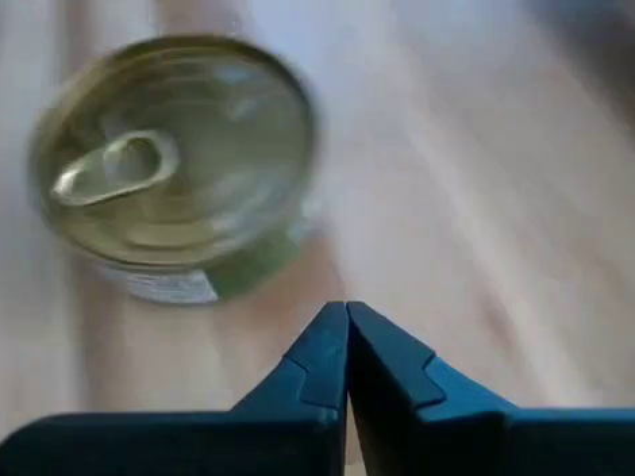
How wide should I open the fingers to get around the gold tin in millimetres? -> 90
